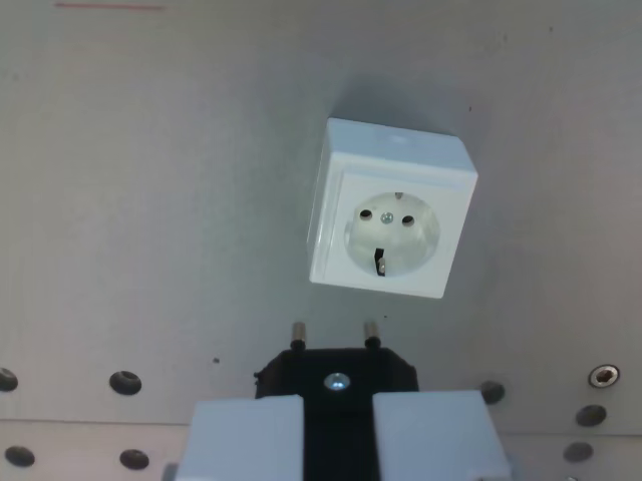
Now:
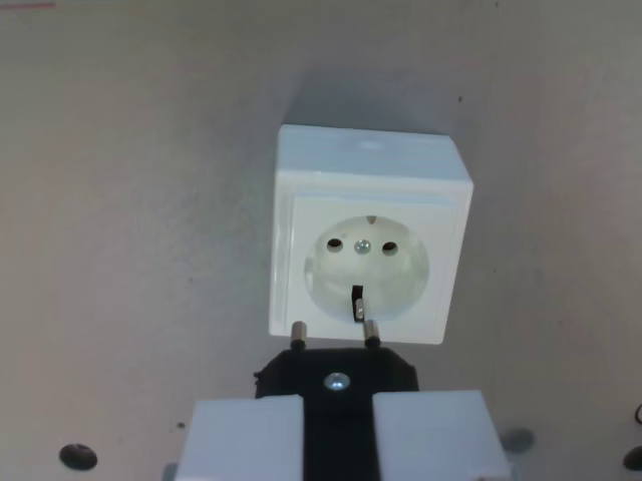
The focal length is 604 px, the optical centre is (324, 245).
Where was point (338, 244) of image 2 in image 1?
[368, 214]
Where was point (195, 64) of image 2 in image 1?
[264, 65]
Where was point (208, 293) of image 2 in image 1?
[251, 250]
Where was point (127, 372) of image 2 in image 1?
[177, 312]
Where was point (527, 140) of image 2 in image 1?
[519, 146]
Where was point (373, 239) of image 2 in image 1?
[396, 213]
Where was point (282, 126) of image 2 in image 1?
[329, 119]
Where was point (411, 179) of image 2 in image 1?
[433, 167]
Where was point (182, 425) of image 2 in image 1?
[216, 360]
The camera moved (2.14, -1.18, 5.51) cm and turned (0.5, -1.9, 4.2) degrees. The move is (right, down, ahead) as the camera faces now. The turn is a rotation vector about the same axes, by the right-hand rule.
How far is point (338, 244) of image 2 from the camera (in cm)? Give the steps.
Same point in image 1: (368, 214)
Lens distortion: small
With the camera's turn undone = (368, 214) rotated by (-0.5, 1.9, -4.2) degrees = (386, 215)
Parallax in x = 386 - 338 = 48 px
Pixels from centre = 386 - 324 = 62 px
Depth = (focal length * move right - pixels from centre * move ahead) / parallax = (604 * 2.14 - 62 * 5.51) / 48 = (1292.56 - 341.62) / 48 = 950.94 / 48 = 19.8 cm
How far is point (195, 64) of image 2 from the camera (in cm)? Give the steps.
Same point in image 1: (264, 65)
Lens distortion: small
With the camera's turn undone = (264, 65) rotated by (-0.5, 1.9, -4.2) degrees = (272, 75)
Parallax in x = 272 - 195 = 77 px
Pixels from centre = 272 - 324 = -52 px
Depth = (focal length * move right - pixels from centre * move ahead) / parallax = (604 * 2.14 - (-52) * 5.51) / 77 = (1292.56 - (-286.52)) / 77 = 1579.08 / 77 = 20.5 cm
